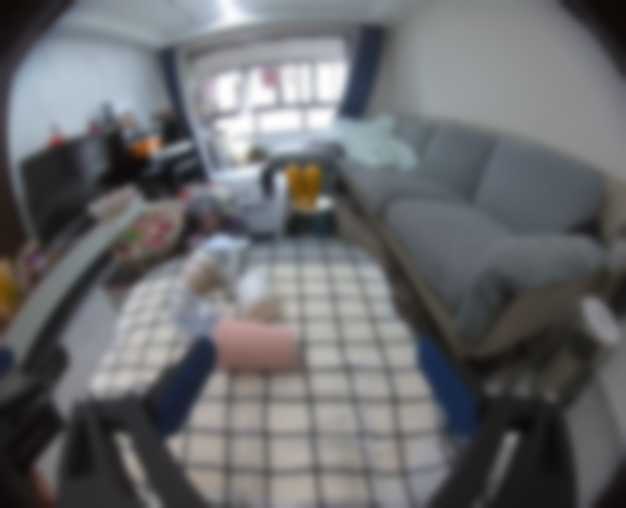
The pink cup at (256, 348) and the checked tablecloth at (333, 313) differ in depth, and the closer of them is the pink cup.
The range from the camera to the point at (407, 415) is 25.6 cm.
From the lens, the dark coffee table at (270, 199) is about 119.9 cm away.
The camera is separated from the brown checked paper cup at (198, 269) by 44.0 cm.
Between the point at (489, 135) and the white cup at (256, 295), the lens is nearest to the white cup at (256, 295).
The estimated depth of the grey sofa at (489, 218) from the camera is 98.5 cm.
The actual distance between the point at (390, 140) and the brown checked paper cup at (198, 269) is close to 228.6 cm.
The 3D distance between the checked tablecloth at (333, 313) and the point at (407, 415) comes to 21.8 cm.
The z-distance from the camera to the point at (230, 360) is 29.1 cm.
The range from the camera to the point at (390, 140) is 206.3 cm.
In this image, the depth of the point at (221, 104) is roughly 348.9 cm.
